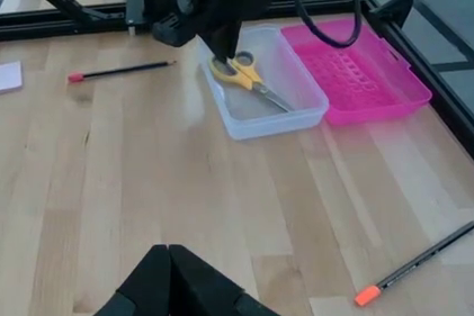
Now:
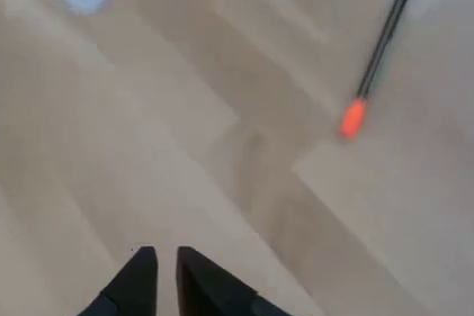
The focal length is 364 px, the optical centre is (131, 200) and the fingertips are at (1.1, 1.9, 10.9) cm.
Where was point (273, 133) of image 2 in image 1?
[309, 274]
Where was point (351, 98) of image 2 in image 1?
[372, 284]
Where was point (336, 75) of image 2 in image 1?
[370, 266]
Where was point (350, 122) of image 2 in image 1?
[364, 296]
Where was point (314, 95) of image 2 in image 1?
[350, 268]
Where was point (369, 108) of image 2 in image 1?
[381, 297]
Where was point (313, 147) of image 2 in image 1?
[331, 297]
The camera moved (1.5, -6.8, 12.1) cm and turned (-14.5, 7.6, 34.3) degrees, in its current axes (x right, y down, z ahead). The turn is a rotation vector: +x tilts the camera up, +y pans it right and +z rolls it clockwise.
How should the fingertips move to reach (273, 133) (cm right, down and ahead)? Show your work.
Same point in image 1: (309, 274)
Lens distortion: small
Without the rotation = (309, 274) rotated by (14.5, -7.6, -34.3) degrees = (241, 90)
Parallax in y = 90 − 133 = -43 px
Pixels from centre = 90 − 200 = -110 px
Depth = (focal length × move down − pixels from centre × move ahead) ÷ parallax = (364 × (-6.8) − (-110) × 12.1) ÷ (-43) = (-2475.2 − (-1331)) ÷ (-43) = -1144.2 ÷ (-43) = 26.6 cm
Right of the camera = (x − centre x) × depth ÷ focal length = (273 − 131) × 26.6 ÷ 364 = 10.4 cm
Down from the camera = (y − centre y) × depth ÷ focal length = (133 − 200) × 26.6 ÷ 364 = -4.9 cm
From the fingertips = (right, down, depth) − fingertips = (10.4, -4.9, 26.6) − (1.1, 1.9, 10.9) = (9.3, -6.8, 15.7) cm
Between the fingers? no
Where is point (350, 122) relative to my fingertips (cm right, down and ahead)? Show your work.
Same point in image 1: (364, 296)
Lens distortion: small
Without the rotation = (364, 296) rotated by (14.5, -7.6, -34.3) degrees = (292, 79)
Parallax in x = 292 − 350 = -58 px
Pixels from centre = 292 − 131 = 161 px
Depth = (focal length × move right − pixels from centre × move ahead) ÷ parallax = (364 × 1.5 − 161 × 12.1) ÷ (-58) = (546 − 1948.1) ÷ (-58) = -1402.1 ÷ (-58) = 24.2 cm
Right of the camera ≈ 14.8 cm
Down from the camera ≈ -5.2 cm
From the fingertips = (right, down, depth) − fingertips = (14.8, -5.2, 24.2) − (1.1, 1.9, 10.9) = (13.7, -7.1, 13.3) cm
Between the fingers? no
